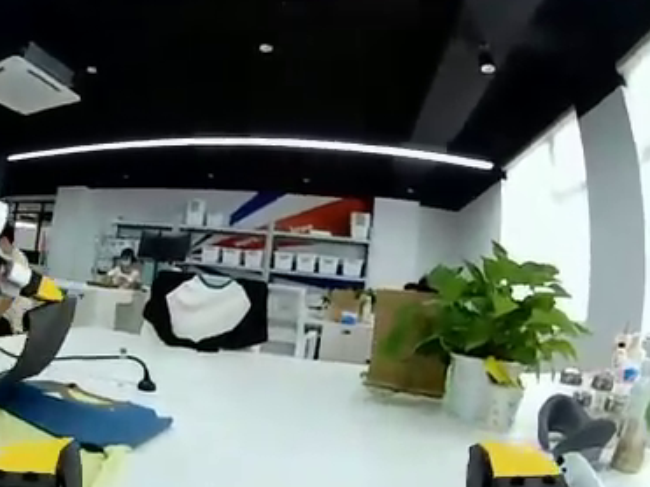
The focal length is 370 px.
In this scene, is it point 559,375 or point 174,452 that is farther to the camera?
point 559,375

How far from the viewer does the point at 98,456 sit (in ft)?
1.022

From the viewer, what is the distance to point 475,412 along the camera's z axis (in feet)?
2.084

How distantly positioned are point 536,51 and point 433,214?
360.2 centimetres

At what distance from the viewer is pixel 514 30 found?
77.64 inches

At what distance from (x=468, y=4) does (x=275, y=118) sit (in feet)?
8.125

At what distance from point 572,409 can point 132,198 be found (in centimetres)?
624.4

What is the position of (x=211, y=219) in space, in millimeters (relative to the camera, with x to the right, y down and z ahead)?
(-1730, -381, 5465)

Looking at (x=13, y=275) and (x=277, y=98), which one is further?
(x=277, y=98)

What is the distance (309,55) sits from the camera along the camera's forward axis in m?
2.721

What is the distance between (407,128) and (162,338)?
3.420m

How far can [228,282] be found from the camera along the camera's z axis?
1364 millimetres

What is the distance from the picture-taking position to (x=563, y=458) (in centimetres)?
34.2

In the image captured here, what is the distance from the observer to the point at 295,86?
3217 millimetres

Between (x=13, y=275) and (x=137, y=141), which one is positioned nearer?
(x=13, y=275)

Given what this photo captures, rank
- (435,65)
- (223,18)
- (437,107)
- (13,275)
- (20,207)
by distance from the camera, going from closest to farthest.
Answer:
(13,275), (223,18), (435,65), (437,107), (20,207)

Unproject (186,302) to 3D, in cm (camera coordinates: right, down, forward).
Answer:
(-51.1, 21.4, 129.0)

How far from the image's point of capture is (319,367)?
108.8cm

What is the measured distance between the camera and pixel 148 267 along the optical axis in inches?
153.02

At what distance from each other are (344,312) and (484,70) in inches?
88.53

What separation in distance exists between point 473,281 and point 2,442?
85.6 centimetres

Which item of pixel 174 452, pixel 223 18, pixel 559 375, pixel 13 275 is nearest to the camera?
pixel 13 275

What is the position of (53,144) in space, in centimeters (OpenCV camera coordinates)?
(-390.3, -159.4, 423.0)
